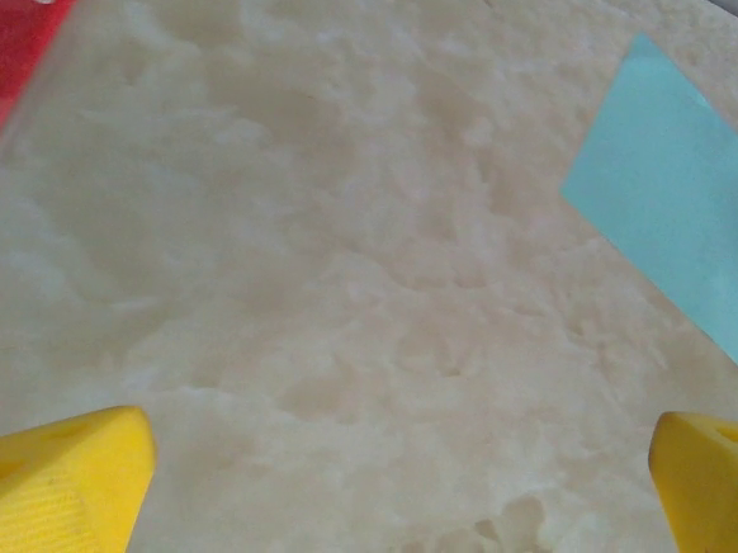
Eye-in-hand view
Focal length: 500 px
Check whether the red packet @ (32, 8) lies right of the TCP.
No
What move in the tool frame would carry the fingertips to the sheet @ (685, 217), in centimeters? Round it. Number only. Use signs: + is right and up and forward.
(20, -6, 26)
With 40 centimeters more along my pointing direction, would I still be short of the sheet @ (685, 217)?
No
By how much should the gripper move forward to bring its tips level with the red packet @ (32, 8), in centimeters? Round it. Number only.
14
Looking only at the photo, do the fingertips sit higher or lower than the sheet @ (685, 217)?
Lower
